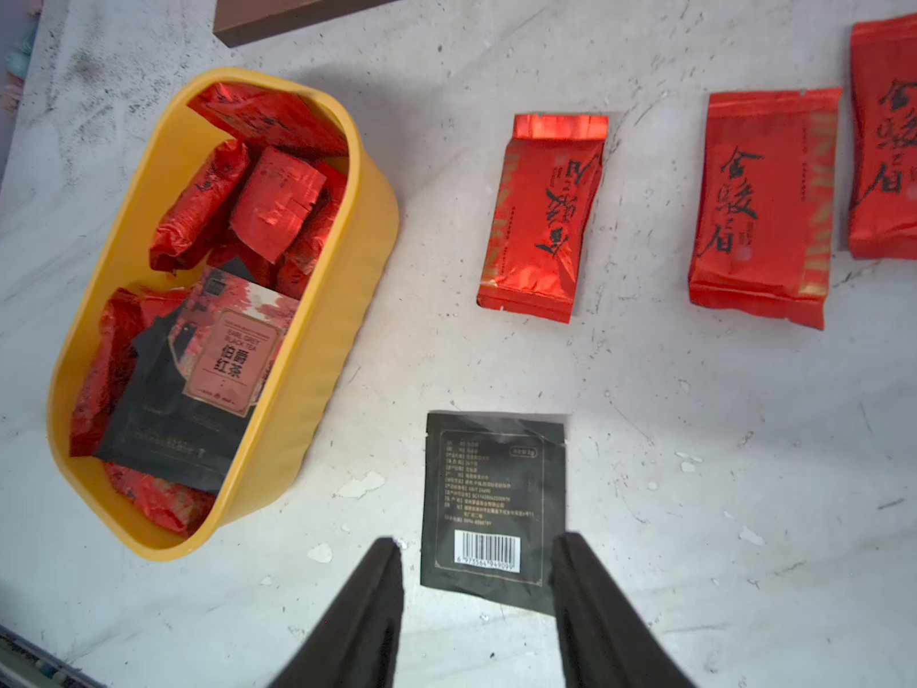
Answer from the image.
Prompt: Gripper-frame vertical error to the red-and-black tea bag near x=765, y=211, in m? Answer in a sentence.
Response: In the gripper frame, the vertical correction needed to align with the red-and-black tea bag near x=765, y=211 is 0.057 m up.

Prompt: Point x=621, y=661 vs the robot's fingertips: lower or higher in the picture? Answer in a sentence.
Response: In the picture, point x=621, y=661 appears lower than the robot's fingertips.

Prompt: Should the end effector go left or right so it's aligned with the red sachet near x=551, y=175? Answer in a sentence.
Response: The red sachet near x=551, y=175 is positioned to the gripper's right.

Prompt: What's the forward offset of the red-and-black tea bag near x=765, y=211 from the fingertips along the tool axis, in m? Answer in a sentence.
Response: The approach-axis offset between the TCP and the red-and-black tea bag near x=765, y=211 is 0.120 m.

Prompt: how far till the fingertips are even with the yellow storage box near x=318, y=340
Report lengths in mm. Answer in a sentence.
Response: The approach depth from the fingertips to the yellow storage box near x=318, y=340 is about 120 mm.

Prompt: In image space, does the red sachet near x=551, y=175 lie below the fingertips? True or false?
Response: False.

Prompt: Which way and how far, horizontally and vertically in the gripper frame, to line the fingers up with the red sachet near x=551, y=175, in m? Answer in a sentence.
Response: The sideways and vertical offset from the gripper's axis to the red sachet near x=551, y=175 is 0.040 m to the right and 0.067 m up.

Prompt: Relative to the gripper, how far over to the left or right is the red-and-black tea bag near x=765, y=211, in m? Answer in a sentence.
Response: The left/right displacement of the red-and-black tea bag near x=765, y=211 relative to the tool tip is 0.132 m to the right.

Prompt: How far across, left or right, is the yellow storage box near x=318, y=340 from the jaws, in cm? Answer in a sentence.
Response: The lateral move that lines the hand up with the yellow storage box near x=318, y=340 is 8.4 cm to the left.

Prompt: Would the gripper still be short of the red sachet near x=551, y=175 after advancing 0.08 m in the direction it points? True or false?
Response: True.

